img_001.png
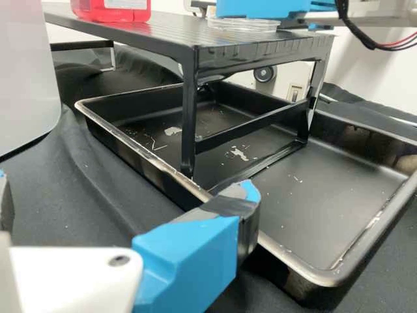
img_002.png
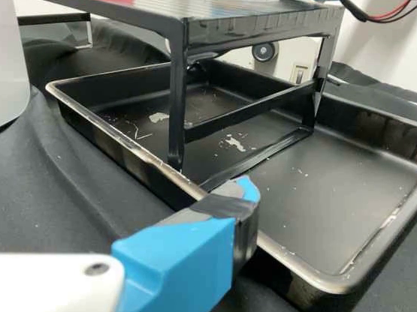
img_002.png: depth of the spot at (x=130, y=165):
306 millimeters
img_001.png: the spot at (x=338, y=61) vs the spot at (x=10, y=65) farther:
the spot at (x=338, y=61)
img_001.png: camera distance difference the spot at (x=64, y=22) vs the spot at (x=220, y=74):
99 millimeters
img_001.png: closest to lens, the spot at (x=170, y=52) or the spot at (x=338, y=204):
the spot at (x=170, y=52)
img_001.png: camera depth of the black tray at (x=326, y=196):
315 millimeters
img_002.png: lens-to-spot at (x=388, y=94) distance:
562 millimeters
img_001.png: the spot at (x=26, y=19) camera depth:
320 millimeters
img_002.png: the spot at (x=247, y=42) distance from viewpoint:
264 millimeters
